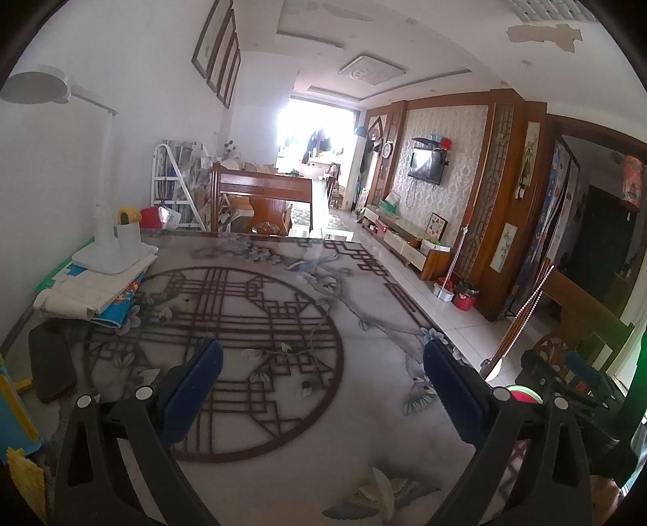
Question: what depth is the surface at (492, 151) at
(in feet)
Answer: 6.2

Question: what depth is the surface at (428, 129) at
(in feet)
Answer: 9.6

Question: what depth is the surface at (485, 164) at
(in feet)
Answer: 6.6

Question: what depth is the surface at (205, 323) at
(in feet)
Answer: 1.2

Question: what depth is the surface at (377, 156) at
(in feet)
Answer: 13.8

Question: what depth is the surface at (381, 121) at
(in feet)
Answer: 13.4

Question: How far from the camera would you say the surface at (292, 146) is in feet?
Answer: 15.1

